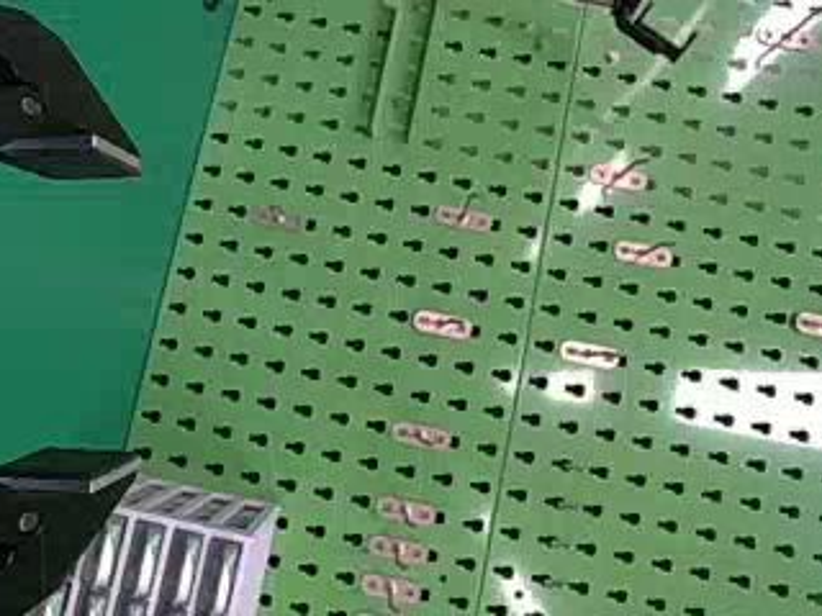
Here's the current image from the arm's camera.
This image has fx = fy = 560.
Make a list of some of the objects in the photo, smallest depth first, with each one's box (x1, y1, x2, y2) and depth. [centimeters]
white box: [31, 477, 277, 616], 57.2 cm
metal pegboard hook: [401, 501, 432, 526], 71.8 cm
metal pegboard hook: [591, 157, 652, 195], 75.9 cm
metal pegboard hook: [252, 205, 308, 231], 76.5 cm

